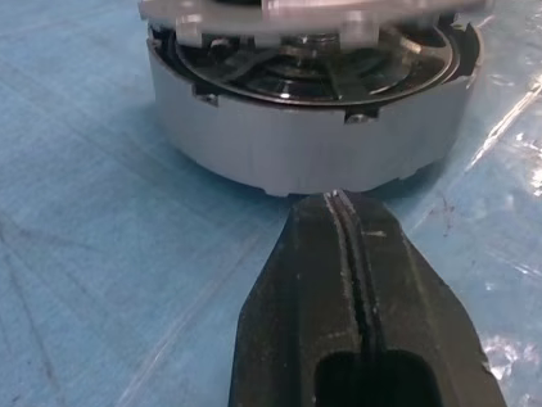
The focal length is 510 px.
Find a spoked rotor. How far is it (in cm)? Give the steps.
Location: (306, 72)
Endpoints: (153, 77), (478, 56)
Size in pixels = sqrt((478 - 153)^2 + (77 - 56)^2) = 326 px
Actual size: about 8.5 cm
Distance = focal length * actual size / size in pixels = 510 * 8.5 / 326 = 13.3 cm
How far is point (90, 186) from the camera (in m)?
0.140
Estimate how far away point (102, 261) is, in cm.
11.9
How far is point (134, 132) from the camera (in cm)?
15.9
